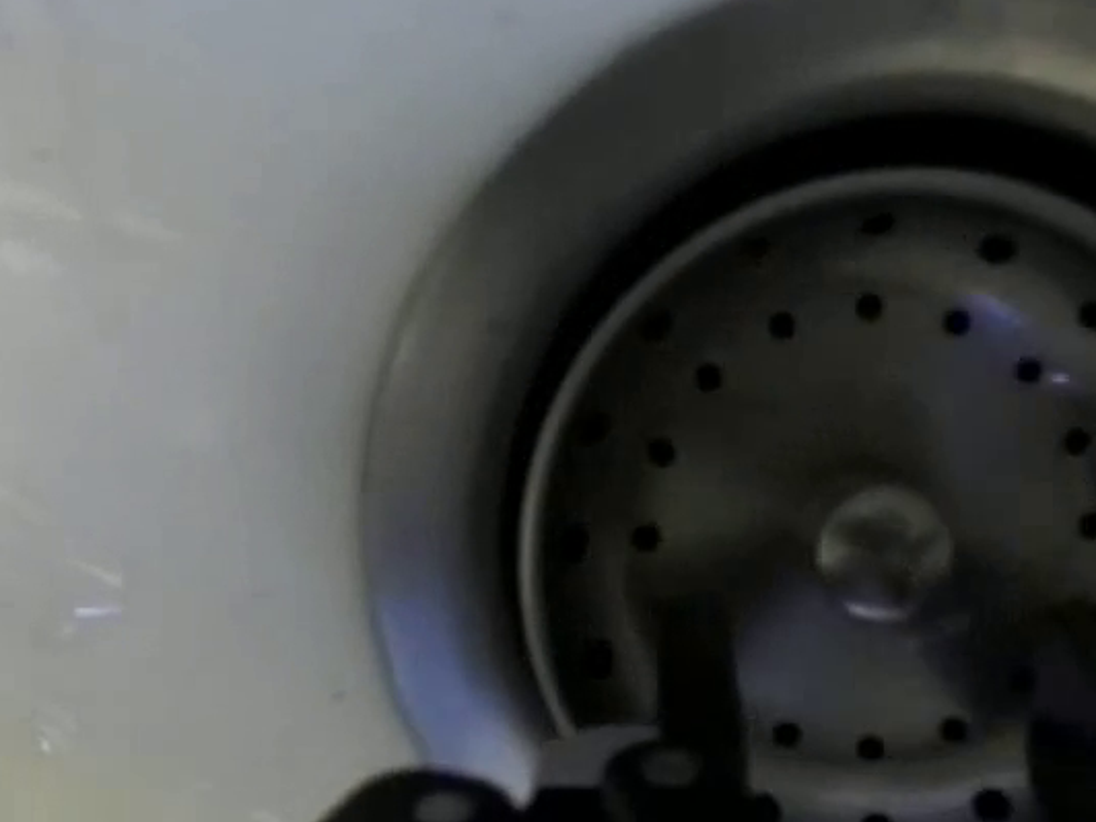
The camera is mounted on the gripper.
If the lid and the sink drain swapped places, which one would move rightward in the picture, the lid or the sink drain?
the sink drain
If a zoomed-in crop is centered on the sink drain and I want it on the lid instead, which way do I slide the crop, right or left?
right
